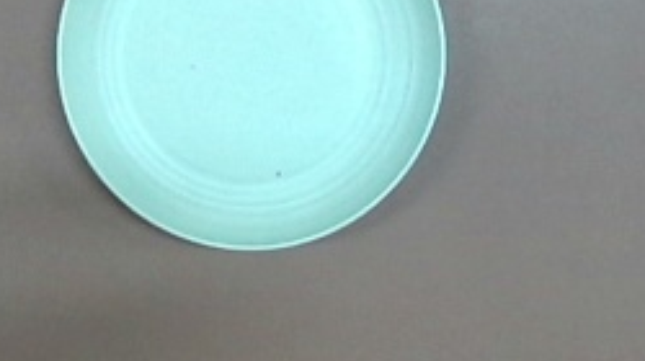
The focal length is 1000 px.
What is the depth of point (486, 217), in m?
0.62
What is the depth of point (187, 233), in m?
0.59
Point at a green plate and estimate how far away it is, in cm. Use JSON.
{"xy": [251, 52], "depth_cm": 59.8}
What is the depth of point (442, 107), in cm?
60.8
